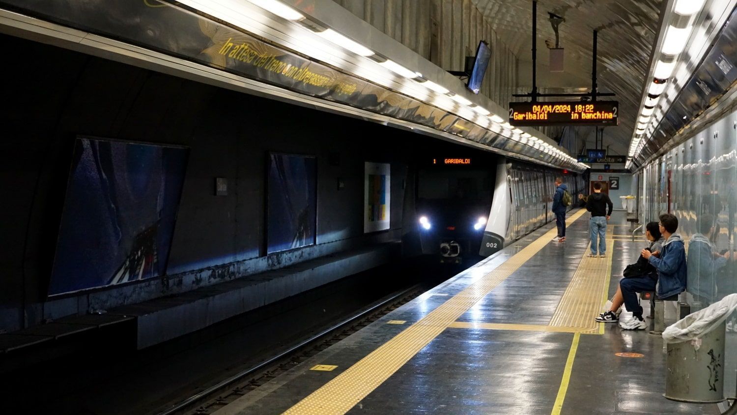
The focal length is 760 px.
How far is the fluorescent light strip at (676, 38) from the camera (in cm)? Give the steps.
Edge pixels: (661, 51), (691, 27)
Real span ≈ 28.2 cm
Span in pixels = sqrt((691 - 661)^2 + (51 - 27)^2) = 38 px
Distance = focal length * real span / span in pixels = 760 * 28.2 / 38 = 564.0 cm
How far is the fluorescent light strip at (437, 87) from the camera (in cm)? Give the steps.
Edge pixels: (423, 82), (446, 93)
Real span ≈ 33.5 cm
Span in pixels = sqrt((446 - 423)^2 + (93 - 82)^2) = 25 px
Distance = focal length * real span / span in pixels = 760 * 33.5 / 25 = 1018.4 cm
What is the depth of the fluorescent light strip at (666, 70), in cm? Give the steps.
Edge pixels: (653, 76), (676, 62)
Real span ≈ 24.2 cm
Span in pixels = sqrt((676 - 653)^2 + (76 - 62)^2) = 27 px
Distance = focal length * real span / span in pixels = 760 * 24.2 / 27 = 681.2 cm
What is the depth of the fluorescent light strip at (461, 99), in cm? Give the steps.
Edge pixels: (453, 95), (471, 105)
Real span ≈ 31.2 cm
Span in pixels = sqrt((471 - 453)^2 + (105 - 95)^2) = 21 px
Distance = focal length * real span / span in pixels = 760 * 31.2 / 21 = 1129.1 cm
